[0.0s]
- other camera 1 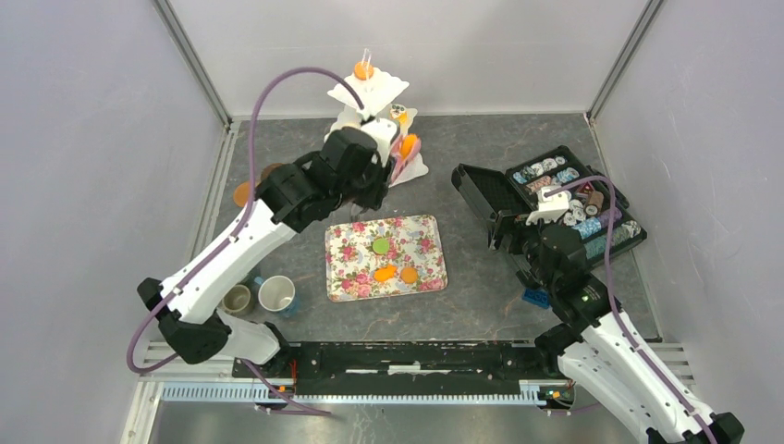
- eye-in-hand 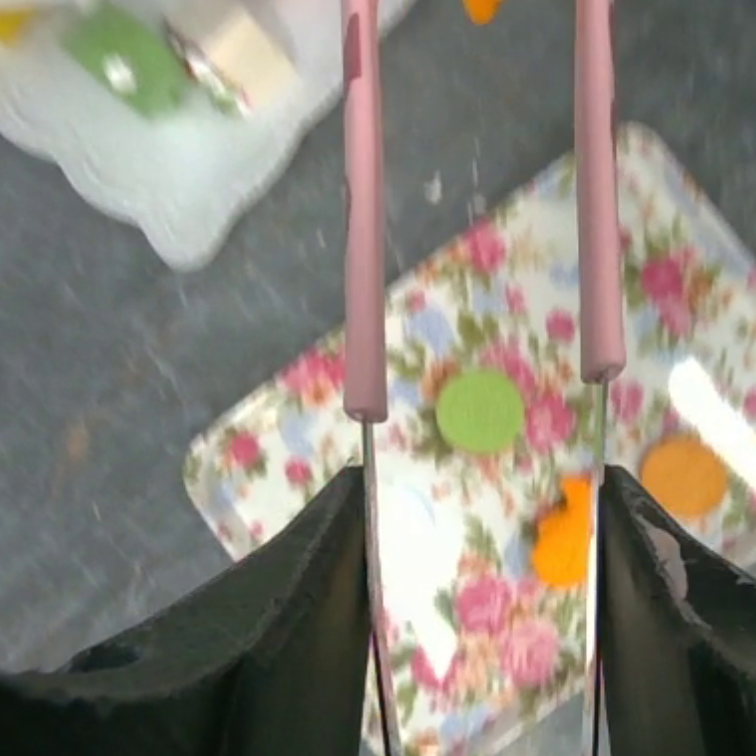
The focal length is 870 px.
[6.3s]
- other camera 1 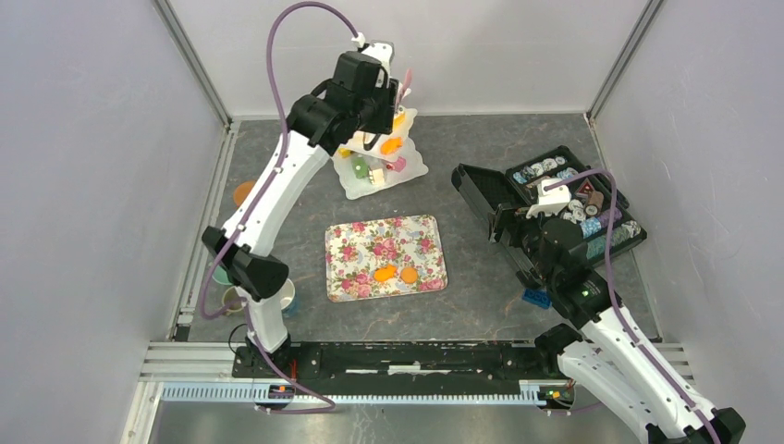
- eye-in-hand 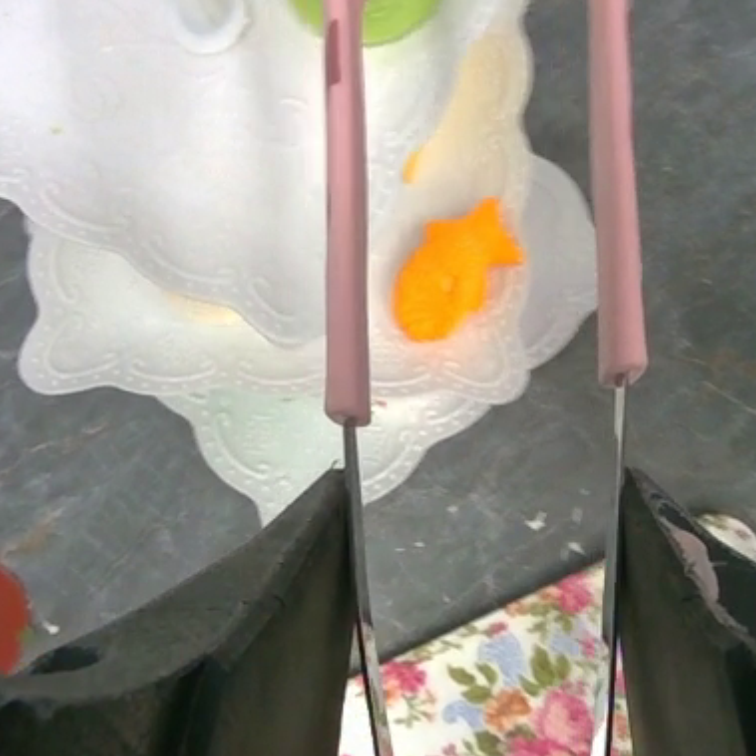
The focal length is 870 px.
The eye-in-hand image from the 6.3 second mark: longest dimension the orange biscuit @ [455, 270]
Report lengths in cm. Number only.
6.3
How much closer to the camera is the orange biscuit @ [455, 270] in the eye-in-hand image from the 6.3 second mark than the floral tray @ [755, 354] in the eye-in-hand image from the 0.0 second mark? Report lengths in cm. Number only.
9.8
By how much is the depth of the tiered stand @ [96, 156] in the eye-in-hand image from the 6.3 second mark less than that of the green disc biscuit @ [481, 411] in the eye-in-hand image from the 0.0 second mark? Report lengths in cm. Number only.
21.2
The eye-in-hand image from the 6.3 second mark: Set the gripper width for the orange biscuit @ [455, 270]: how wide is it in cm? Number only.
3.5
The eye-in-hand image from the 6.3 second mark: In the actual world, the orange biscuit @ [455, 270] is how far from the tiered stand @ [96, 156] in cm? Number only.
14.5
